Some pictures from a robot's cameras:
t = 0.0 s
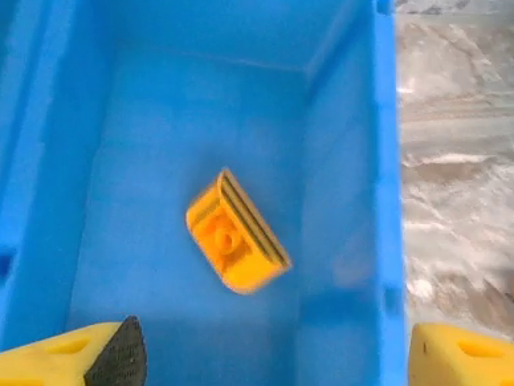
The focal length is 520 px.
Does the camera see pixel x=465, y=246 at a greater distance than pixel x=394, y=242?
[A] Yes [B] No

A

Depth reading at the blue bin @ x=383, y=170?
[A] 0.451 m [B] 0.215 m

B

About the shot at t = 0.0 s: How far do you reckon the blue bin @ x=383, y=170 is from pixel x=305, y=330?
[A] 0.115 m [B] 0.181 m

A

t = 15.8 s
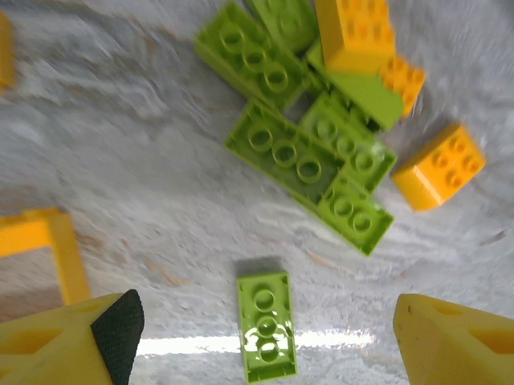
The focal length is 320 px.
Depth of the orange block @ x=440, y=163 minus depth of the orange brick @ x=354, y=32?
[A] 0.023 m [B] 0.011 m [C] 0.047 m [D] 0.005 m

C

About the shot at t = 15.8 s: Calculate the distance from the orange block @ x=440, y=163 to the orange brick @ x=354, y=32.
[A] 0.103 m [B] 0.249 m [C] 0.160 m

A

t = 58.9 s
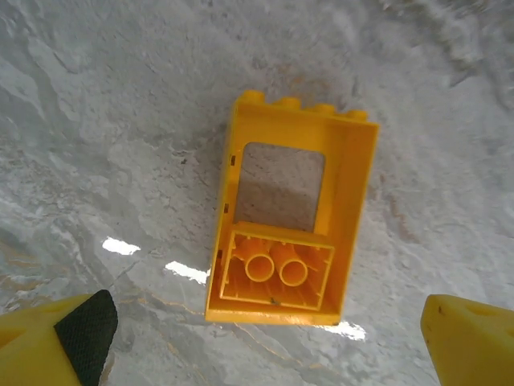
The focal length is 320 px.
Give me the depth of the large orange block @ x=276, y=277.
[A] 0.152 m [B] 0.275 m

A

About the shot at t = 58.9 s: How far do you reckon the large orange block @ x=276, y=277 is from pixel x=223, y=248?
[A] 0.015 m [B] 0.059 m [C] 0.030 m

C

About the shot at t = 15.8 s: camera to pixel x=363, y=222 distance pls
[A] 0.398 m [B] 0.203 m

B

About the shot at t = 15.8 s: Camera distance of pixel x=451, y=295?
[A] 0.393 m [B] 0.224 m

B

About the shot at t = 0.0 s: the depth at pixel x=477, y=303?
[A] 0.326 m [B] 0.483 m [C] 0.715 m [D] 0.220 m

A

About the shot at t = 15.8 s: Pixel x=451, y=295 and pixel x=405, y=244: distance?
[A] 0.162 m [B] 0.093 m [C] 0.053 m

C

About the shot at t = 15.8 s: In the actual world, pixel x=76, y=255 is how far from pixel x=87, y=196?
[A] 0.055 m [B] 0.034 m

B

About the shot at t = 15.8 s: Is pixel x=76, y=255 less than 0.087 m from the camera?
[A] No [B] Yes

A

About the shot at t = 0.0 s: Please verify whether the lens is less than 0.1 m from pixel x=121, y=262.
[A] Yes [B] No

B

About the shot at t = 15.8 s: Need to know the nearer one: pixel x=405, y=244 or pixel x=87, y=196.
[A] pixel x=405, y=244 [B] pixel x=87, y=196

B

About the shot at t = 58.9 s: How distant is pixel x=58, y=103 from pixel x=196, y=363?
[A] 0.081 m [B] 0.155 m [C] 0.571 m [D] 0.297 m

B

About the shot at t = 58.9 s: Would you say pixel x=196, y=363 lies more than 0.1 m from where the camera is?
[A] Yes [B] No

A

